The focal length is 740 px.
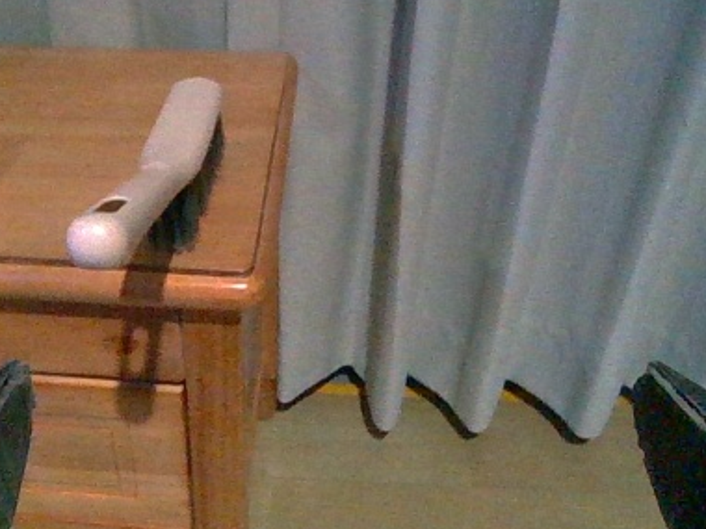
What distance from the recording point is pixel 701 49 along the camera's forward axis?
73.1 centimetres

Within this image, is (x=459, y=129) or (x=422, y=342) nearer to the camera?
(x=459, y=129)

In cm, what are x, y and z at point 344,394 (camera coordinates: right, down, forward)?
(-1.4, 18.2, 106.0)

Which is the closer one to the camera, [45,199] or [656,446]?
[656,446]

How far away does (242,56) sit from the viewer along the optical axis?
722 mm

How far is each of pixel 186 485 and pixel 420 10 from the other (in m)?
0.482

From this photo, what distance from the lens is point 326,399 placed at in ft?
3.456

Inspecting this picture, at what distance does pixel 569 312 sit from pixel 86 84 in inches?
25.92

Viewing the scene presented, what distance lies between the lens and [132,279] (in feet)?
1.391

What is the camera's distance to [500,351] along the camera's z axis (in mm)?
945

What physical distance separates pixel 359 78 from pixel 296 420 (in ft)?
1.572

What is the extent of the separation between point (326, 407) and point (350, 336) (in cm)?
10.4

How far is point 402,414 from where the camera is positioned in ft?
3.374

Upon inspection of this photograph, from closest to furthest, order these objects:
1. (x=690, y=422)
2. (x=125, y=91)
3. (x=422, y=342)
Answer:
(x=690, y=422) < (x=125, y=91) < (x=422, y=342)

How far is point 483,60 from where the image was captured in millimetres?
783

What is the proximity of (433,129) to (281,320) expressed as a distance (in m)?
0.338

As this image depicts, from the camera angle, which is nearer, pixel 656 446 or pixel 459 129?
pixel 656 446

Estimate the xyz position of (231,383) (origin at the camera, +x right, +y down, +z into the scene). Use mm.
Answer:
(-81, 78, 486)

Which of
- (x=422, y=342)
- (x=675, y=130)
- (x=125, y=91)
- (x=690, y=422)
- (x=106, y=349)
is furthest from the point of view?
(x=422, y=342)

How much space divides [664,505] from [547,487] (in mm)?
891

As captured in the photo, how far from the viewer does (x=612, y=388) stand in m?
0.991

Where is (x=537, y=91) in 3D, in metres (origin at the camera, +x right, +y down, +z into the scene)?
(0.184, -0.174, 0.759)

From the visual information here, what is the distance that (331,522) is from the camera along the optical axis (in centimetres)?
87.8
